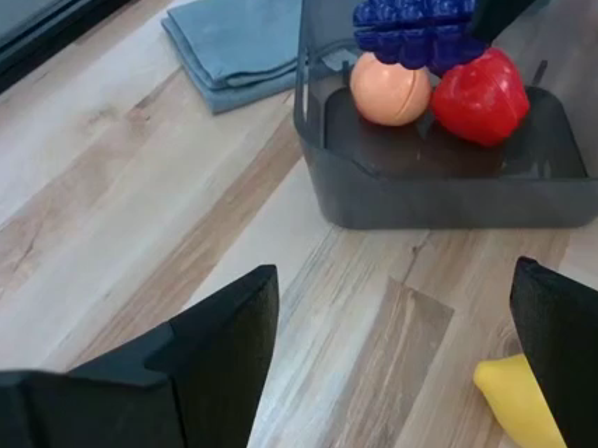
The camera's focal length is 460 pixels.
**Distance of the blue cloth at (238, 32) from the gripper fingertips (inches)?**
The blue cloth at (238, 32) is 12.0 inches away.

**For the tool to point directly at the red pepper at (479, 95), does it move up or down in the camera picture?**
It has to go up to point at the red pepper at (479, 95).

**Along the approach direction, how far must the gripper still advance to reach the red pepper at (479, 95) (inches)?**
7.2 inches forward.

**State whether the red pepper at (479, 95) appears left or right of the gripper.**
Hmm, right.

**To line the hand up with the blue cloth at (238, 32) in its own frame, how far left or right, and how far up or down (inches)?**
The sideways and vertical offset from the gripper's axis to the blue cloth at (238, 32) is 3.9 inches left and 2.4 inches up.

